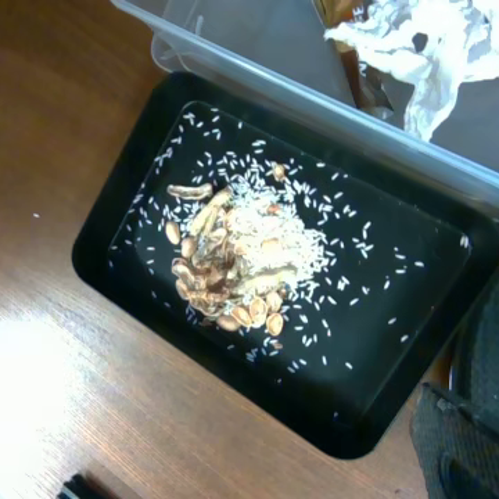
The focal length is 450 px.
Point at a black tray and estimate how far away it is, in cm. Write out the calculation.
Position in the image: (337, 401)
Endpoints: (114, 171), (436, 352)
Span in the image = sqrt((436 - 114)^2 + (352 - 171)^2) = 369 px
Physical span ≈ 28.0 cm
Depth = focal length * physical span / span in the image = 450 * 28.0 / 369 = 34.1 cm
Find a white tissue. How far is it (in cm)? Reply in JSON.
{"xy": [488, 35], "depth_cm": 27.8}
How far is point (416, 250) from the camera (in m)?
0.32
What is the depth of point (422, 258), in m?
0.32
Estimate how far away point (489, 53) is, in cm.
27.7
